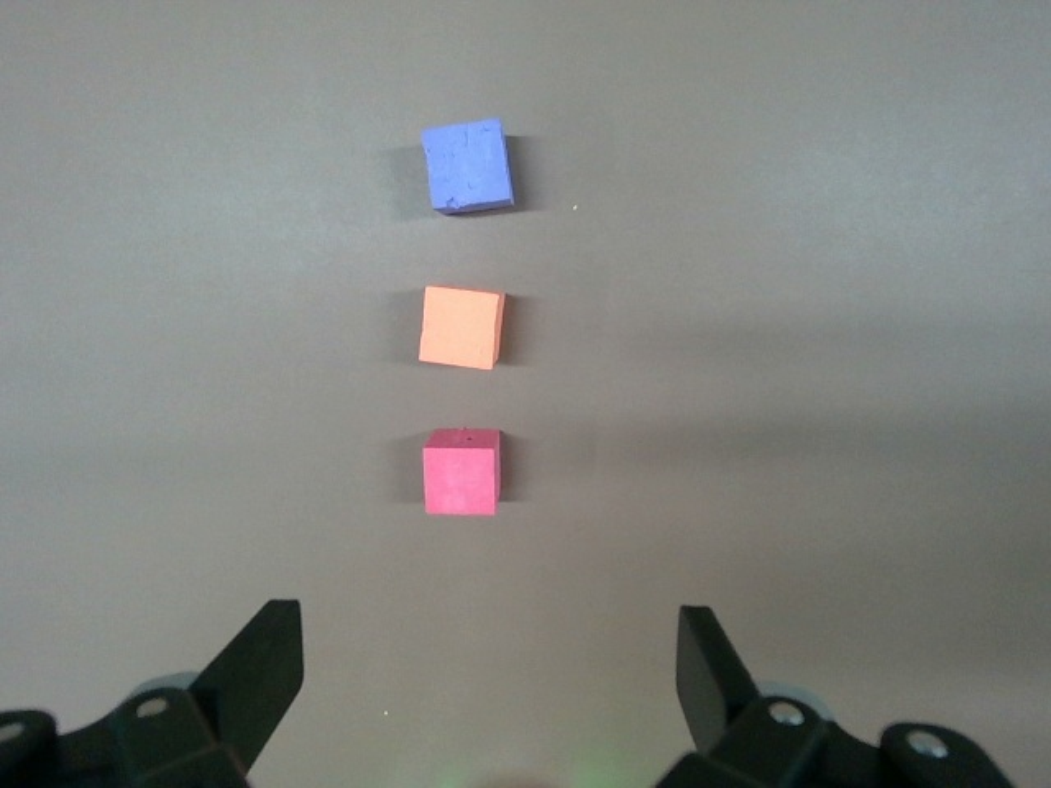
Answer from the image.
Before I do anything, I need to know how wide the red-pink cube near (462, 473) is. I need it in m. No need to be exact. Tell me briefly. The true width of the red-pink cube near (462, 473) is 0.07 m.
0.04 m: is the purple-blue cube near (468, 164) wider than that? yes
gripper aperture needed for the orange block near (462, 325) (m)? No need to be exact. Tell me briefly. Edge to edge, the orange block near (462, 325) spans 0.06 m.
